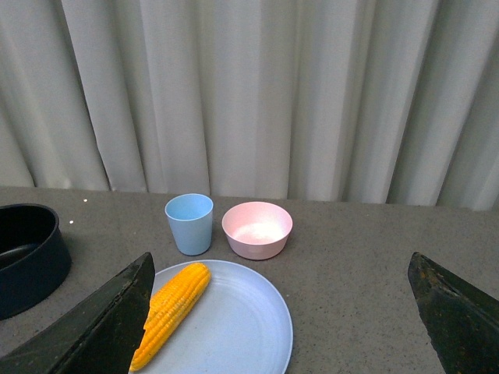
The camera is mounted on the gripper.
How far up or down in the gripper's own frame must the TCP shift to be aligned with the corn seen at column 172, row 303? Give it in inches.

Shift 10 inches down.

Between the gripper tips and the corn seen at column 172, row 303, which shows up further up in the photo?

The gripper tips are further up in the photo.

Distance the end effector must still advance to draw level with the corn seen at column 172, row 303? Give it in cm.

Looks like 18 centimetres.

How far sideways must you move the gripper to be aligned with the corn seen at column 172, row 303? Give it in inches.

Looks like 4 inches left.

